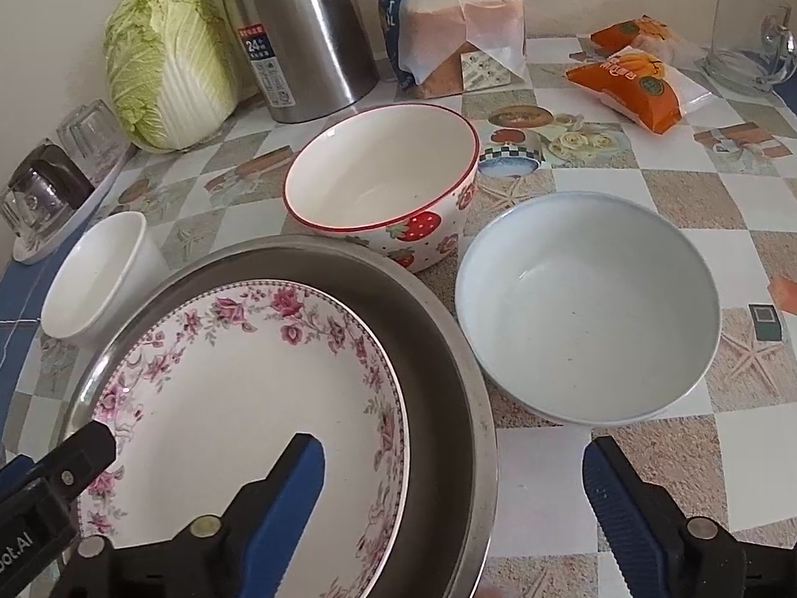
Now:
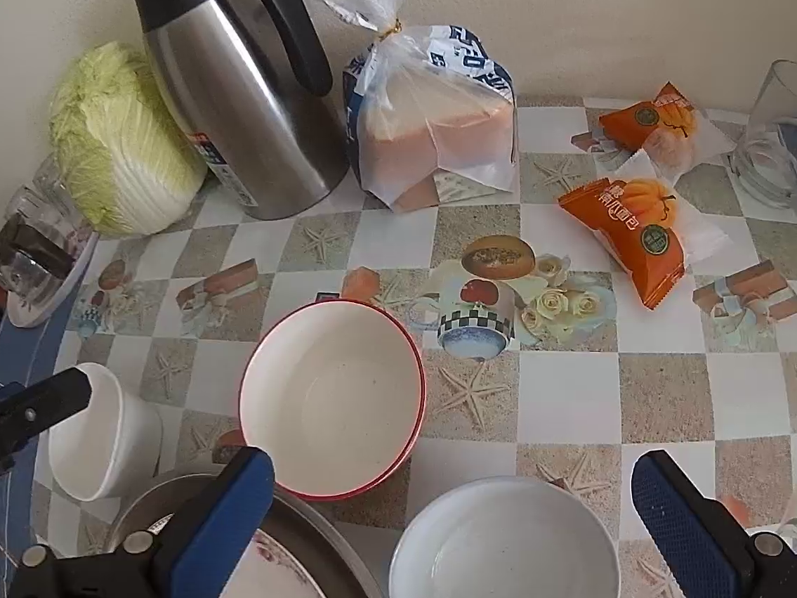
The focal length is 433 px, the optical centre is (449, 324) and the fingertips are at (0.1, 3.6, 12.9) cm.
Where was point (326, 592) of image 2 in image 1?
[375, 333]
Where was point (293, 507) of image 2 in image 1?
[338, 250]
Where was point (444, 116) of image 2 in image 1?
[471, 0]
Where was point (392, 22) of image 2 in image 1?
out of view
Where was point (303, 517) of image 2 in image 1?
[352, 257]
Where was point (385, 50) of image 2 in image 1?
out of view
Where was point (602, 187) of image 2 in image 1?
[601, 62]
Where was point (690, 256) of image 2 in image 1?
[684, 105]
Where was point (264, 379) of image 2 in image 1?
[315, 168]
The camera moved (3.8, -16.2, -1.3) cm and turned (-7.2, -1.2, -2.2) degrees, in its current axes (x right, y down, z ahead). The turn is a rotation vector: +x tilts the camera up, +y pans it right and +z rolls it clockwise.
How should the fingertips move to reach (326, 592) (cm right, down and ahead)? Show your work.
Match in image 1: (375, 333)
Lens distortion: too large to triangulate
Estimated depth ~ 19.1 cm
Right of the camera ~ -6.6 cm
Down from the camera ~ 14.3 cm
From the fingertips = (right, down, depth) - fingertips = (-6.6, 14.3, 19.1) - (0.1, 3.6, 12.9) = (-6.7, 10.7, 6.2) cm
If I closed now, would that point be between the fingertips? no
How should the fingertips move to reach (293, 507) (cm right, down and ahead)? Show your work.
Match in image 1: (338, 250)
Lens distortion: too large to triangulate
Estimated depth ~ 21.0 cm
Right of the camera ~ -8.5 cm
Down from the camera ~ 10.0 cm
From the fingertips = (right, down, depth) - fingertips = (-8.5, 10.0, 21.0) - (0.1, 3.6, 12.9) = (-8.6, 6.4, 8.1) cm
If I closed now, would that point be between the fingertips? no
